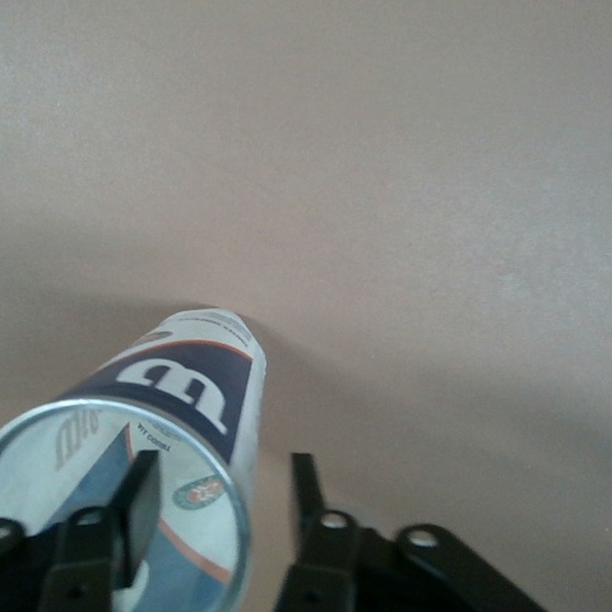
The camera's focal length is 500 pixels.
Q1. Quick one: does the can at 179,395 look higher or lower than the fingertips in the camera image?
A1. higher

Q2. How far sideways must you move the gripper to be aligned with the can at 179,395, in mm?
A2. 13 to the left

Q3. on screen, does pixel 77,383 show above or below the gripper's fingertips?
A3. above

